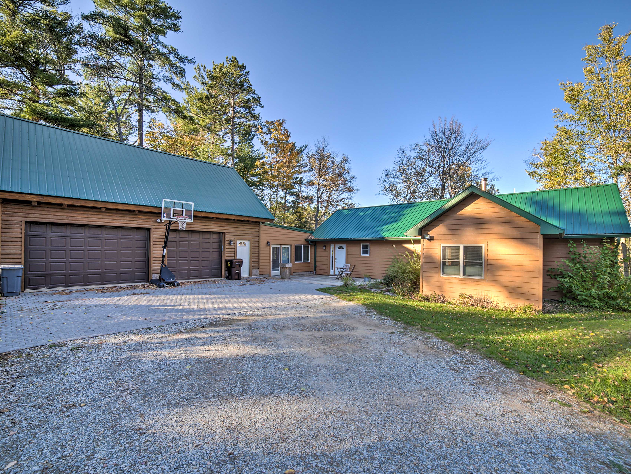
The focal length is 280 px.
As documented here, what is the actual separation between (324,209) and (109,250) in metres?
21.5

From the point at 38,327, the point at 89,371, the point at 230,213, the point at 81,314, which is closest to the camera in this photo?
the point at 89,371

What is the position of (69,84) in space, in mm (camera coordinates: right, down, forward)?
(-15848, -9822, 17625)

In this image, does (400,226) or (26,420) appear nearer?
(26,420)

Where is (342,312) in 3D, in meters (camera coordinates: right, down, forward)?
(0.72, 2.10, 7.94)

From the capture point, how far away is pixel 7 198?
29.0 ft

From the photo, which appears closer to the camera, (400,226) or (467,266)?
(467,266)

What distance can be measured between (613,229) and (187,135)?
2764cm

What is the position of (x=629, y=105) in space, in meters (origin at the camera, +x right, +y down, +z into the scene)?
(17.10, -7.16, 16.13)

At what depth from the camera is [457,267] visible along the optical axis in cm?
1011

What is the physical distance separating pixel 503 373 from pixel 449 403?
1.51m

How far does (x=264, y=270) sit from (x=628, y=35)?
949 inches

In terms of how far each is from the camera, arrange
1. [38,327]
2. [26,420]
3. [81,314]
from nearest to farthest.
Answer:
1. [26,420]
2. [38,327]
3. [81,314]

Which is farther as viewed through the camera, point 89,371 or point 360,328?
point 360,328

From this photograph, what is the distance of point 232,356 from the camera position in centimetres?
455

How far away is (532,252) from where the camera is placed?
8806mm

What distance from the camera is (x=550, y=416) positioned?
124 inches

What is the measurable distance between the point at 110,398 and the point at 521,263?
10.5 m

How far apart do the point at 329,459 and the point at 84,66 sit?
25202mm

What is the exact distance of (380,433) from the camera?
8.98 feet

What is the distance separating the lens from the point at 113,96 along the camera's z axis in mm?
19969

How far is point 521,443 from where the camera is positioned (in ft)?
8.83

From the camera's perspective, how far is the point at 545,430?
291cm
